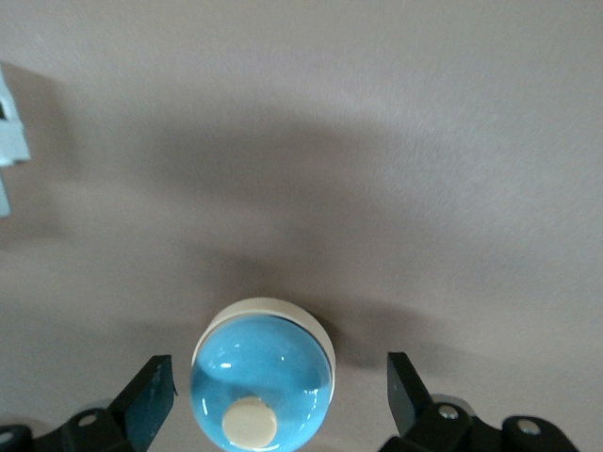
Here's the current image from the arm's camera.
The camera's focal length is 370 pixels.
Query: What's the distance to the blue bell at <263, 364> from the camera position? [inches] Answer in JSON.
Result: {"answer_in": 5.2}
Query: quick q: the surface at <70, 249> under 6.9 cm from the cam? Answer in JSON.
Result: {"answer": false}
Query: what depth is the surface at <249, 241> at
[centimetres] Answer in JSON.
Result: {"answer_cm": 15.7}
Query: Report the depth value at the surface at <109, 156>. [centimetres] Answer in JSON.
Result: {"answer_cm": 15.5}
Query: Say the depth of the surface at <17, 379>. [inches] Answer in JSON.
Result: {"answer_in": 7.0}
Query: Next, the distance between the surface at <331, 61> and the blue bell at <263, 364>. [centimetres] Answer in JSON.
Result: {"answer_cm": 11.7}
